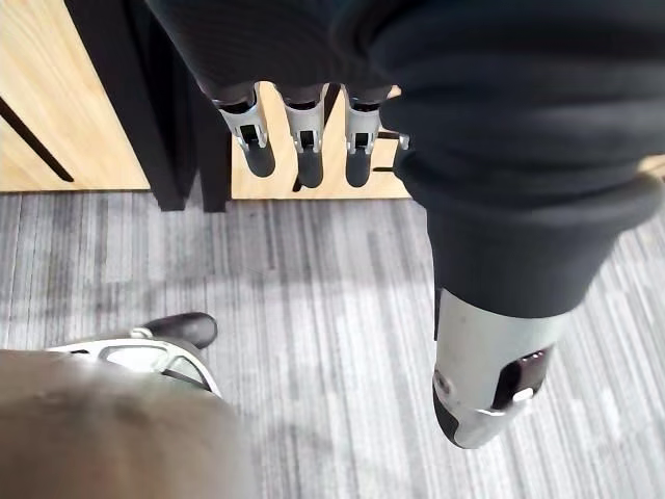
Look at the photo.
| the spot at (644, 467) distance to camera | 73.3 centimetres. |
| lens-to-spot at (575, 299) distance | 7.6 centimetres. |
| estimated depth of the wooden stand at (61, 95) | 36.1 centimetres. |
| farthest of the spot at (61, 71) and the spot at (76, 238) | The spot at (76, 238). |
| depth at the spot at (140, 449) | 15.1 centimetres. |
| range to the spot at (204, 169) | 52.8 centimetres. |
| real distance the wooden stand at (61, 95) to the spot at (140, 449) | 41.8 centimetres. |
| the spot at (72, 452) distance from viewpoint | 13.0 centimetres. |
